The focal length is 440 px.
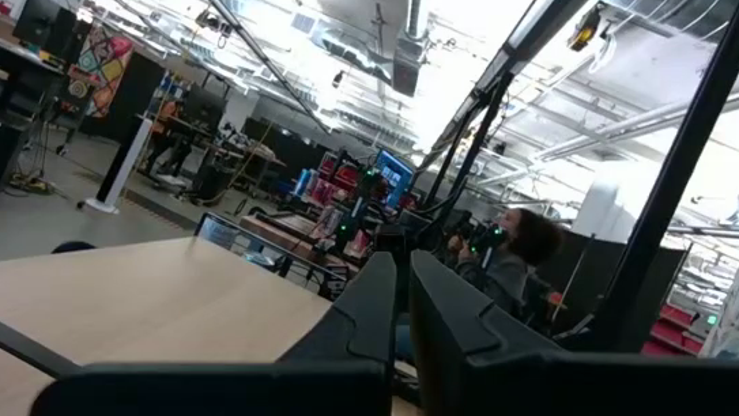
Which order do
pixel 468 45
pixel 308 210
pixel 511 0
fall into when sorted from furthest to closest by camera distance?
pixel 468 45, pixel 511 0, pixel 308 210

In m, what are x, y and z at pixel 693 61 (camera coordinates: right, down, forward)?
(2.523, -1.142, 3.446)

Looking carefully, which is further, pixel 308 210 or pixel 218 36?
pixel 218 36

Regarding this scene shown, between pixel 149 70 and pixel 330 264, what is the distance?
15.812 ft

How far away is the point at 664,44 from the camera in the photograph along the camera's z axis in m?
3.411

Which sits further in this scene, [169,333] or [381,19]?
[381,19]

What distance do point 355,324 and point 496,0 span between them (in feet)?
13.409

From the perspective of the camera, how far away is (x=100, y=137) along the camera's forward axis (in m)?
5.631

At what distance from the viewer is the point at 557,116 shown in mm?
5043

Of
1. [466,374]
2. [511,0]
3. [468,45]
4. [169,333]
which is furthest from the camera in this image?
[468,45]

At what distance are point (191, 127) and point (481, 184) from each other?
3.758m

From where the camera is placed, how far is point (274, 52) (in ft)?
18.100

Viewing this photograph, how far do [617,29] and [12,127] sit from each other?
4.486 m

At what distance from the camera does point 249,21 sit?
5.402 meters

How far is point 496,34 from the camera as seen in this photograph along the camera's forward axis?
4151mm

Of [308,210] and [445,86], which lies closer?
[308,210]

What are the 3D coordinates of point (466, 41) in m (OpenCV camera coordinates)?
(0.994, -1.721, 4.529)

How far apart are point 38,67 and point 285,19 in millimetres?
2760

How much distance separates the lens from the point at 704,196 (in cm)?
499.4

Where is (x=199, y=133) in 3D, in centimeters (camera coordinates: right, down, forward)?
(-217.1, -94.8, 554.2)

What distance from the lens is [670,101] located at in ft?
13.429

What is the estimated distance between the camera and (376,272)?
9.1 cm

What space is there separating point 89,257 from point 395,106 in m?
5.527
